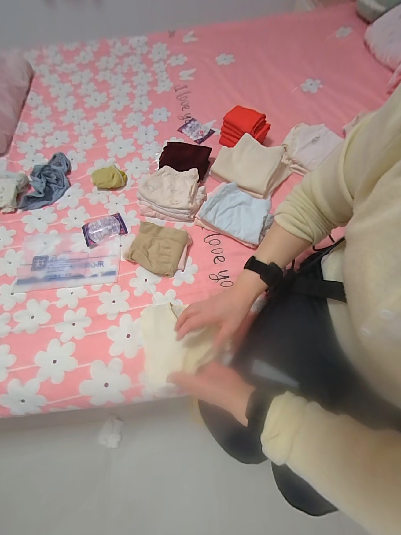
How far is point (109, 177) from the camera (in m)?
0.609
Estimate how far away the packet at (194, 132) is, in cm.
70.8
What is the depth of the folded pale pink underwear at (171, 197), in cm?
58.4
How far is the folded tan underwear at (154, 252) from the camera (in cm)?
52.5
